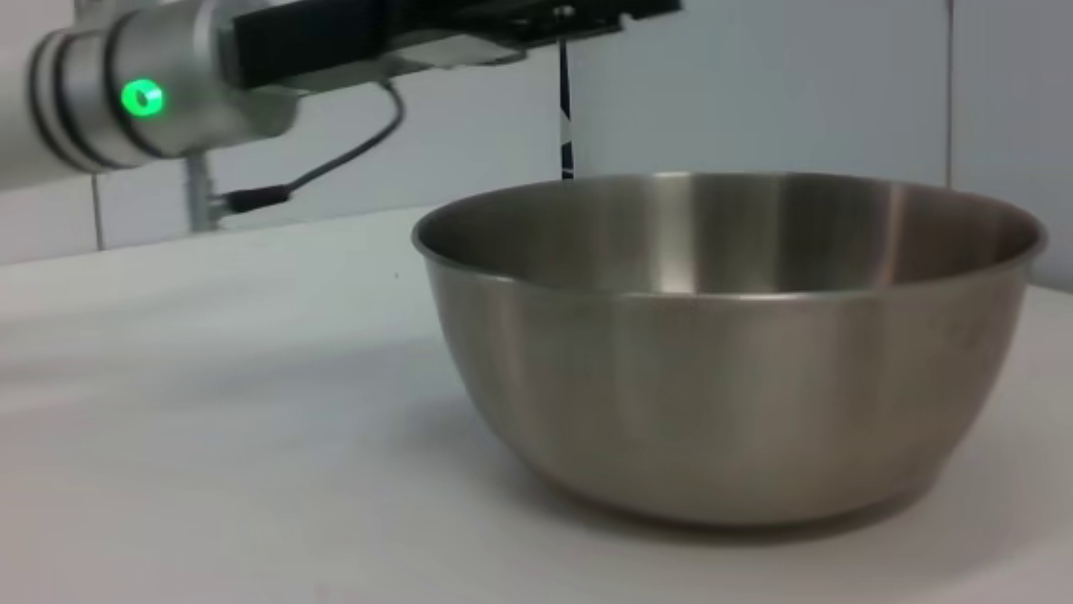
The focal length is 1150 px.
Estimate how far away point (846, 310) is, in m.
0.32
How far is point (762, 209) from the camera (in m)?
0.50
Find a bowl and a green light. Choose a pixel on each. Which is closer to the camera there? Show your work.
Bowl: at (724, 350), depth ~ 33.2 cm
Green light: at (143, 97), depth ~ 44.7 cm
Depths: 33.2 < 44.7
Answer: bowl
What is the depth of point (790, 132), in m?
0.80
